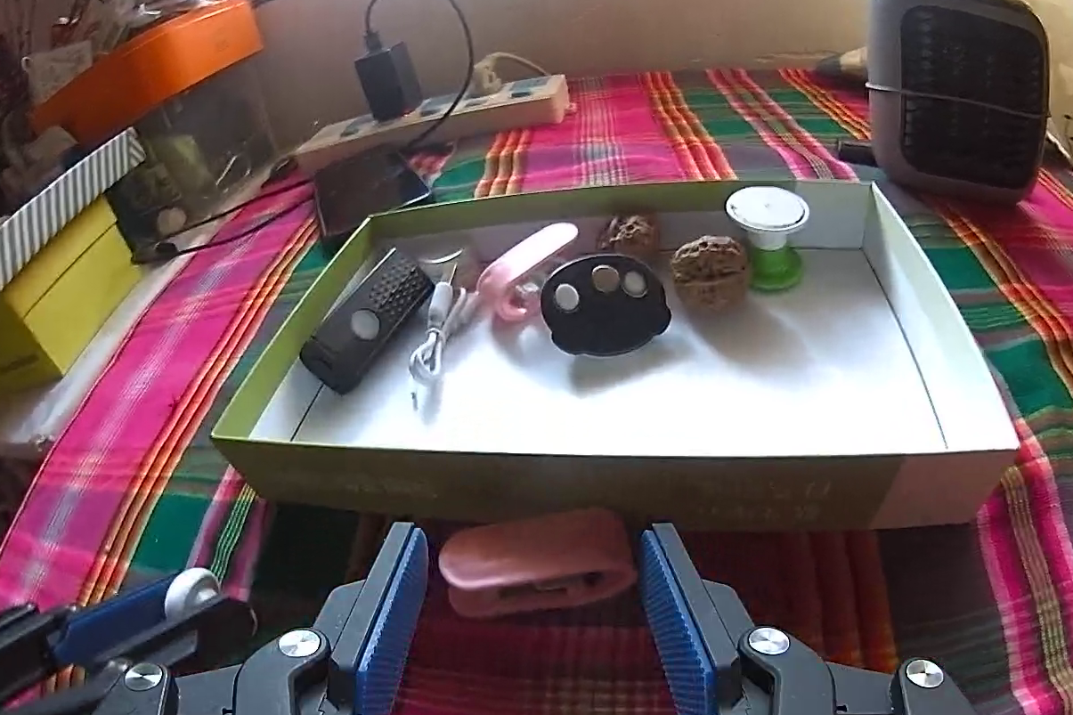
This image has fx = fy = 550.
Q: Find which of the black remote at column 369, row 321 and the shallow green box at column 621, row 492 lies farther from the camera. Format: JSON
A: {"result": "black remote"}
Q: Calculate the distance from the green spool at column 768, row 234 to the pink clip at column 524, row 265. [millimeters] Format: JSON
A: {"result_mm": 97}
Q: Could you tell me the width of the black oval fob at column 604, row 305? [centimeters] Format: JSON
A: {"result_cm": 4.6}
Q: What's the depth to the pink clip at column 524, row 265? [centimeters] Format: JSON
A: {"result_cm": 21.1}
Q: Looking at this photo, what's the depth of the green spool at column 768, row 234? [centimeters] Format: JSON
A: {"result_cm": 19.0}
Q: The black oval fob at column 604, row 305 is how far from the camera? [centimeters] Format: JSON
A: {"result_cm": 19.5}
